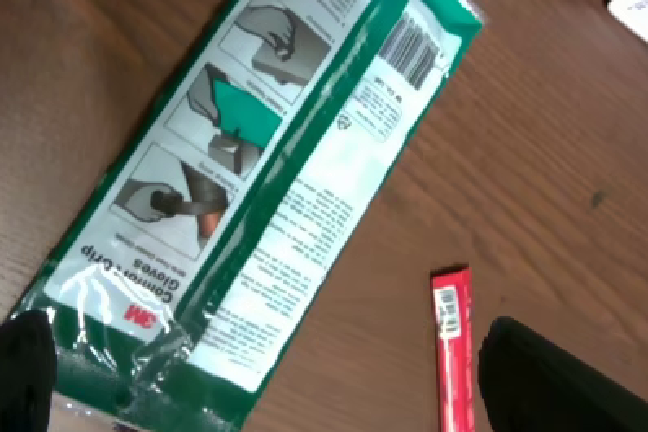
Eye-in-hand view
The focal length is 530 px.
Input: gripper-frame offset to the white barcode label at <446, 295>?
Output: 11.3 centimetres right, 15.8 centimetres down, 19.6 centimetres forward.
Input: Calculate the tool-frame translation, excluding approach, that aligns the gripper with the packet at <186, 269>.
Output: 4.2 centimetres left, 9.6 centimetres down.
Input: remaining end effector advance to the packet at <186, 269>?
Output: About 14.4 centimetres.
